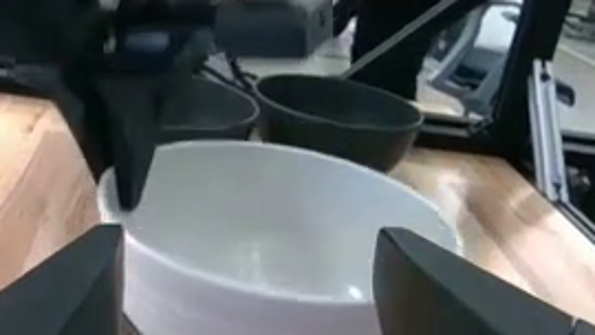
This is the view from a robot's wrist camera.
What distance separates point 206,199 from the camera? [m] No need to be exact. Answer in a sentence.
I'd say 0.35 m.
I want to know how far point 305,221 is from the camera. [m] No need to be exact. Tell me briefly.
About 0.36 m from the camera.
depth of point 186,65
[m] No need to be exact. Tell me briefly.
Depth: 0.28 m.
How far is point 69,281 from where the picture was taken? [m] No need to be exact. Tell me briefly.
Close to 0.08 m.
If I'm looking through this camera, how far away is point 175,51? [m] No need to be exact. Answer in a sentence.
I'd say 0.28 m.
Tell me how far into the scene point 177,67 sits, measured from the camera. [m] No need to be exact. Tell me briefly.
0.28 m, roughly.
